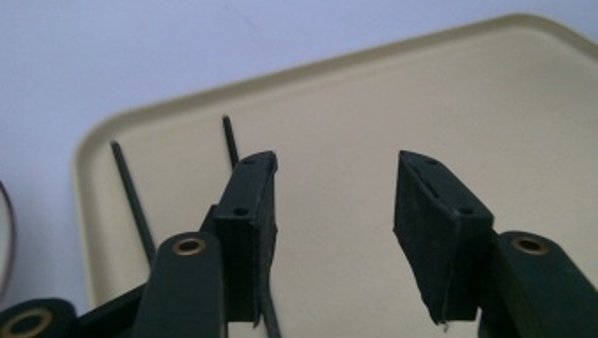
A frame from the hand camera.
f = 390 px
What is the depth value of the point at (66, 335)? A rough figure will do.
I'd say 6 cm.
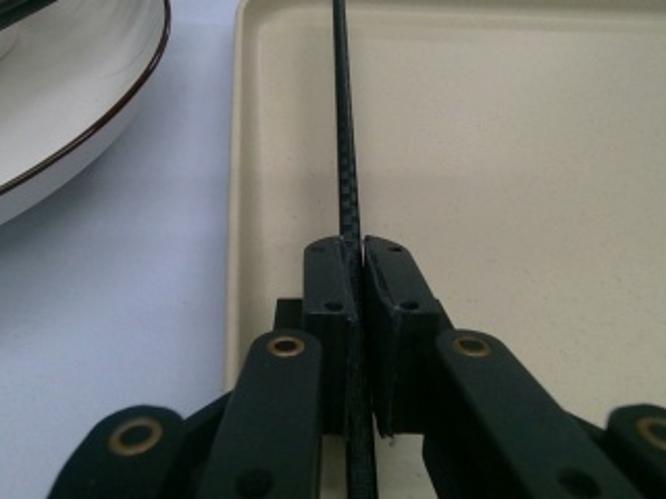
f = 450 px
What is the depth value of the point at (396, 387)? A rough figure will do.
I'd say 8 cm.
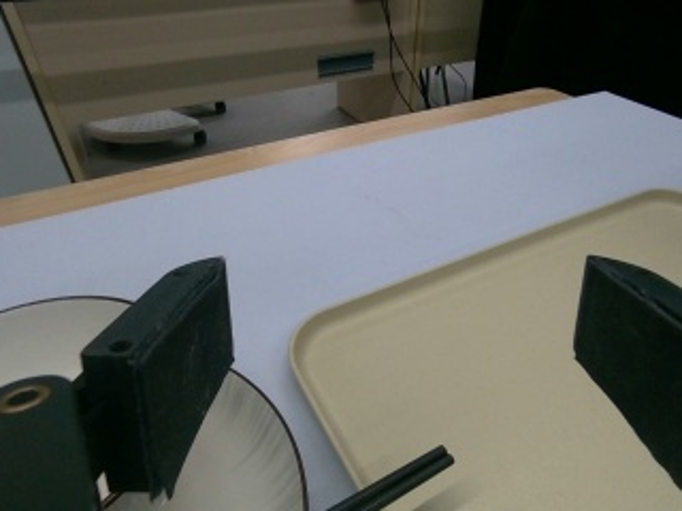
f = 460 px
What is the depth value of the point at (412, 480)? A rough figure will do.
I'd say 18 cm.
